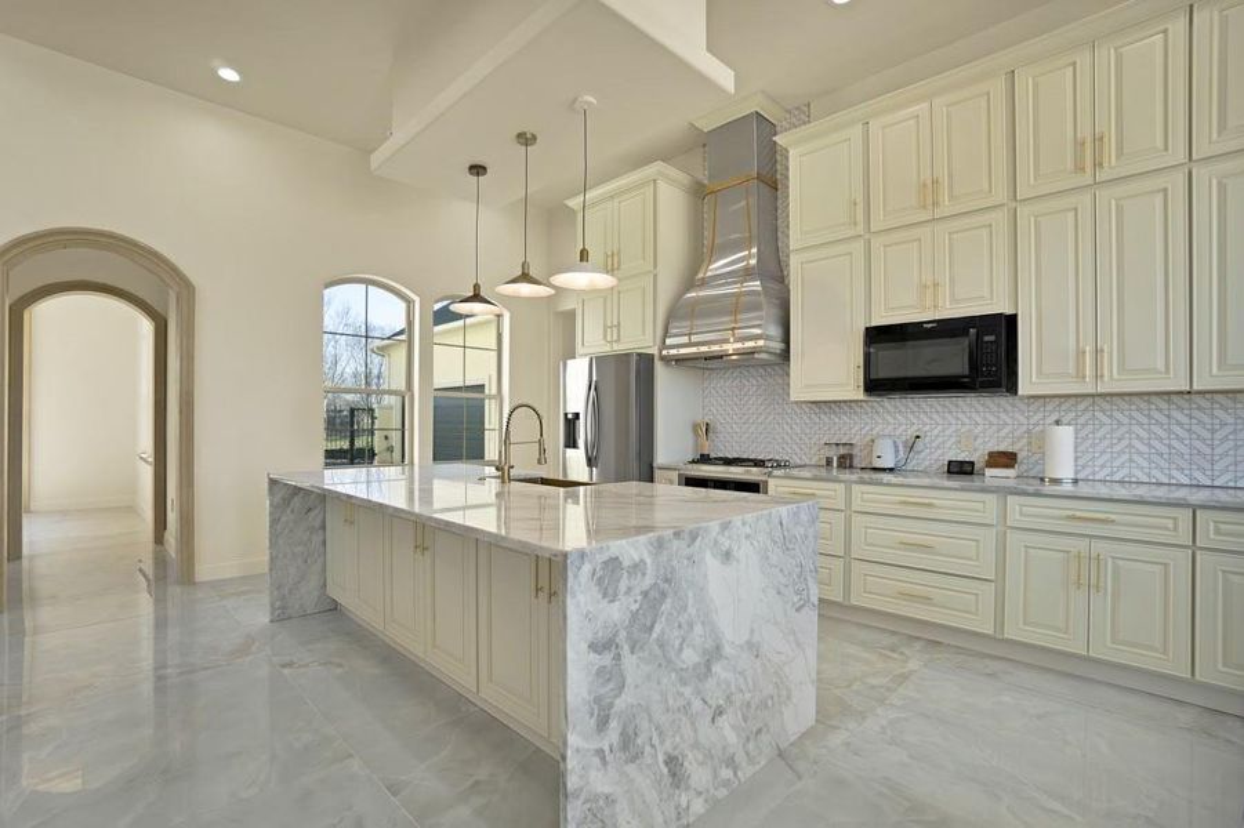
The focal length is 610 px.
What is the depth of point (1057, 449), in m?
3.178
